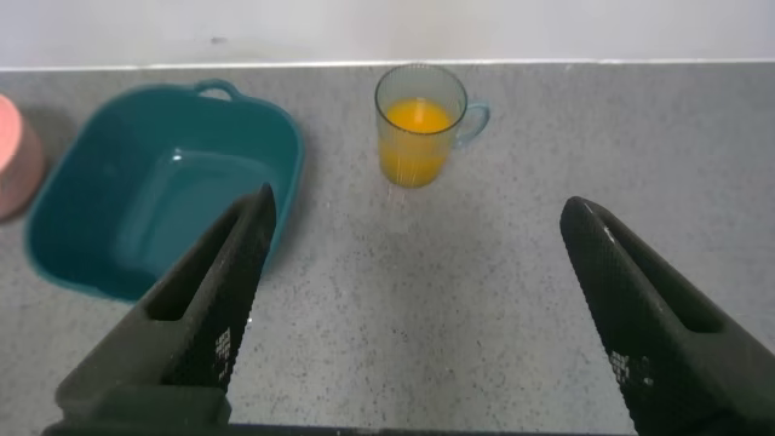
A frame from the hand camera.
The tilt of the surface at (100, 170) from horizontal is 76°.
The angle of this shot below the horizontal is 64°.
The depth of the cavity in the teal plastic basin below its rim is 78 mm.
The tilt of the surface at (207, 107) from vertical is 18°.
